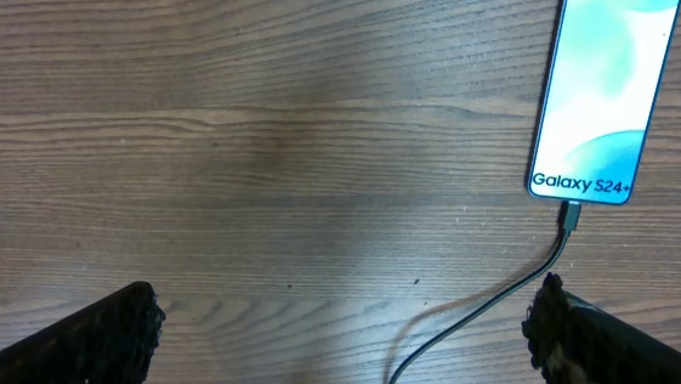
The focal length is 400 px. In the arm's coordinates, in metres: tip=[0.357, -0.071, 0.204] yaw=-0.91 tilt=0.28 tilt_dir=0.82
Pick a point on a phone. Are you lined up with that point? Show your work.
Phone: at (620, 6)
Spot straight below the gripper: (362, 161)
Gap right in the picture ≈ 0.174 m
Gap up in the picture ≈ 0.111 m
Picture right, in the arm's axes = (cos(yaw), sin(yaw)) = (cos(-0.91), sin(-0.91)) = (0.614, -0.790)
Picture up, in the arm's axes = (-sin(yaw), cos(yaw)) = (0.790, 0.614)
Move = gap right × picture right + gap up × picture up = 0.174 × (0.614, -0.790) + 0.111 × (0.790, 0.614) = (0.195, -0.069) m
Goal = tip + move = (0.357, -0.071) + (0.195, -0.069) = (0.552, -0.140) m
Distance to move = √(0.195² + (-0.069)²) = 0.207 m
Lined up (within 0.02 m)? 0.207 ≥ 0.02, so no
